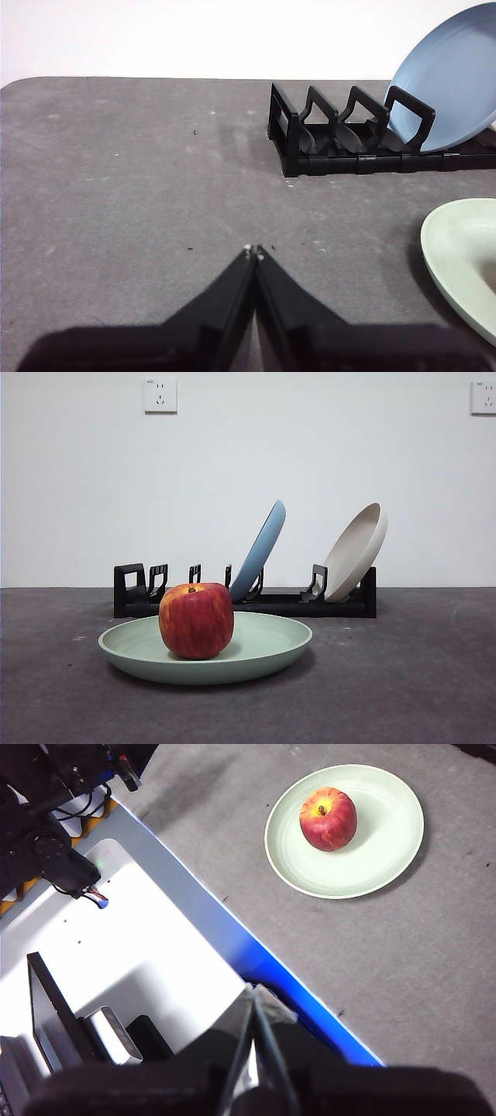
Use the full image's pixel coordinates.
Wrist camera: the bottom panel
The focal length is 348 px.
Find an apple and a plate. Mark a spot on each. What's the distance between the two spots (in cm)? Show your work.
Apple: at (329, 818), depth ≈ 40.9 cm
Plate: at (380, 844), depth ≈ 45.6 cm
Gap across the image ≈ 7.9 cm
Depth gap = 45.6 - 40.9 = 4.7 cm
Total distance = √(gap across the image² + depth gap²) = √(7.9² + 4.7²) = 9.2 cm
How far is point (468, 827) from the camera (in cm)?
43.8
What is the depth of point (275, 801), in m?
0.527
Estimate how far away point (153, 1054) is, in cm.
42.3
